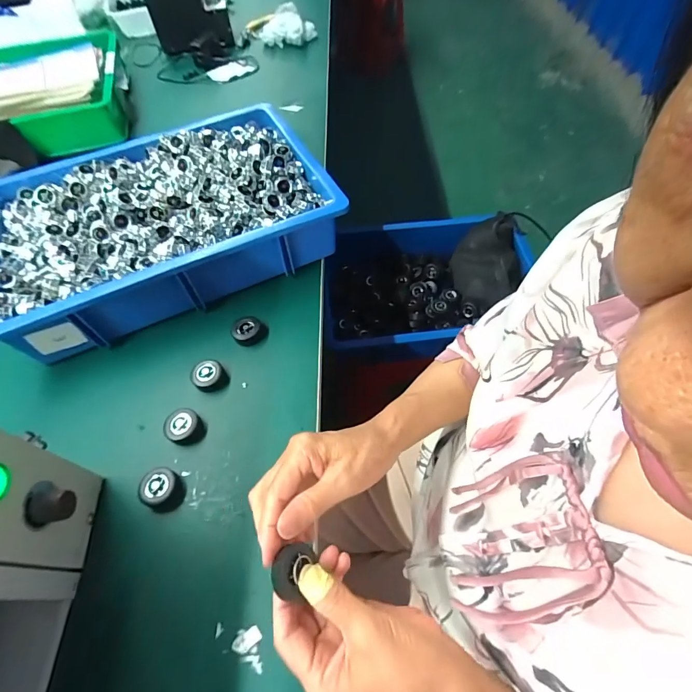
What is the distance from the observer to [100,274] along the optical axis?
1.498ft

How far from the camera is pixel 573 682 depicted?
0.233 m

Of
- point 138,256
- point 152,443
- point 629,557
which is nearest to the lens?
point 629,557

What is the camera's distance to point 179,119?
923 mm

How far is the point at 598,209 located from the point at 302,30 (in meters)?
0.954

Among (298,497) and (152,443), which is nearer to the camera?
(298,497)

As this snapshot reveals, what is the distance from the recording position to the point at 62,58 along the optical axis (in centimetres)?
75.8

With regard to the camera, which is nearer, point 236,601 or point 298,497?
point 298,497

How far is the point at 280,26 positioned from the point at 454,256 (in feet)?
2.281

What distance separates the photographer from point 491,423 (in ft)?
1.120

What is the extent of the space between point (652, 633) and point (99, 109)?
930mm

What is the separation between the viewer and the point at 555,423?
270 mm

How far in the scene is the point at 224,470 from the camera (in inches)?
15.84

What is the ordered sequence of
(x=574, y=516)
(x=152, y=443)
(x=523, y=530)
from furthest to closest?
(x=152, y=443), (x=523, y=530), (x=574, y=516)

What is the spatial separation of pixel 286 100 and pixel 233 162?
23.98 inches

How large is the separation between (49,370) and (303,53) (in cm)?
87.5

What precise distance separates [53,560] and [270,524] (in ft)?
0.649

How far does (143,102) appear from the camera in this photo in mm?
875

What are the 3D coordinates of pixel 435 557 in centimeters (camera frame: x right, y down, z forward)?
(9.2, 21.8, 39.8)

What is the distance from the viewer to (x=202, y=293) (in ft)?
1.623

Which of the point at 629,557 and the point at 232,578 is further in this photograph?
the point at 232,578

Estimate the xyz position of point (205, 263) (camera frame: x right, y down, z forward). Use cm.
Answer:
(-16.4, -9.6, 45.2)

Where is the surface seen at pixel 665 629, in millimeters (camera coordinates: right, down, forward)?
(155, 137, 187)
